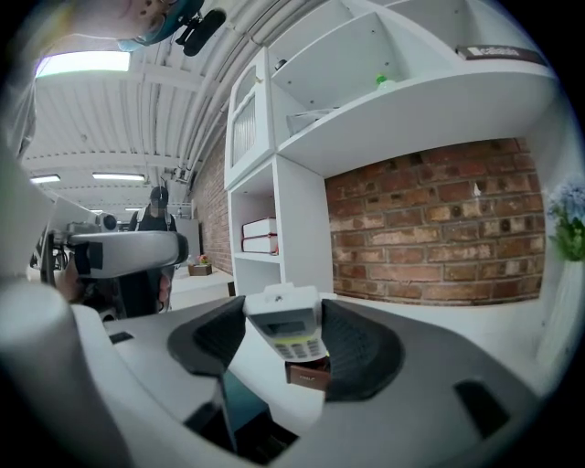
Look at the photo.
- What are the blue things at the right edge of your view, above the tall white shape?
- Blue flowers
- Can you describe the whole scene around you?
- I'm in a room with a white ribbed ceiling, bright ceiling lights and exposed brick walls. White shelving stands in front of me, with a few items on it and flowers off to the right. A person in dark clothes is in the background on the left, near some robotic equipment.
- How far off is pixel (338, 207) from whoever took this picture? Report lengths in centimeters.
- 51.5 cm.
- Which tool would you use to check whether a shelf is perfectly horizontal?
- A spirit level
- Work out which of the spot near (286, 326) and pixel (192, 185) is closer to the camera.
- The spot near (286, 326).
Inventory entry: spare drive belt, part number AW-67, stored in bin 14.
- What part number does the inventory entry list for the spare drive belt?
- The spare drive belt's part number is AW-67.
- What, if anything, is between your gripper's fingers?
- A small white device with a dark screen and buttons
